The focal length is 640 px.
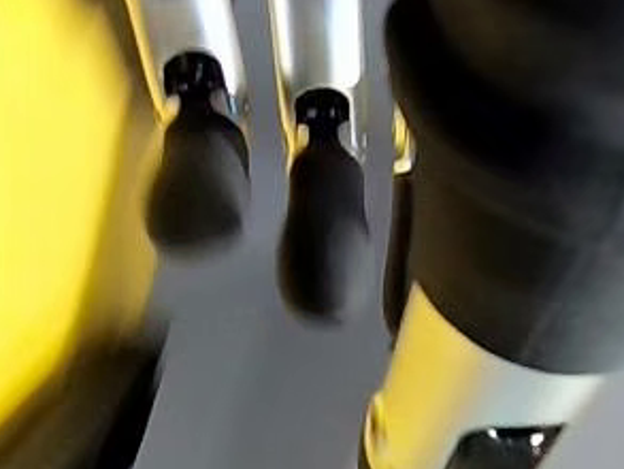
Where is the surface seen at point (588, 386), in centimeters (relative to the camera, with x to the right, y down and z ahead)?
(3.7, 2.0, 8.0)

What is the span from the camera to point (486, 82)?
62 millimetres

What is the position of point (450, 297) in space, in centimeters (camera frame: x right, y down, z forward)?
(1.8, 0.8, 7.9)

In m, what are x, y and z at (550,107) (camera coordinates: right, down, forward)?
(0.022, -0.012, 0.059)

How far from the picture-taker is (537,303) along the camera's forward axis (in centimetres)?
7.1

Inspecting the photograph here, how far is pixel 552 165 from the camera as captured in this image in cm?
6.1

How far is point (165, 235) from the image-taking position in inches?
6.20

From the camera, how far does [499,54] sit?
0.196 feet

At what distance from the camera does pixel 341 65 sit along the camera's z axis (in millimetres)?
167

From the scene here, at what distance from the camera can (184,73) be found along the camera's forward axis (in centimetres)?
15.4

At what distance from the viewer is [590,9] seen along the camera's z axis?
5.1cm

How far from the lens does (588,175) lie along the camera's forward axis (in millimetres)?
59
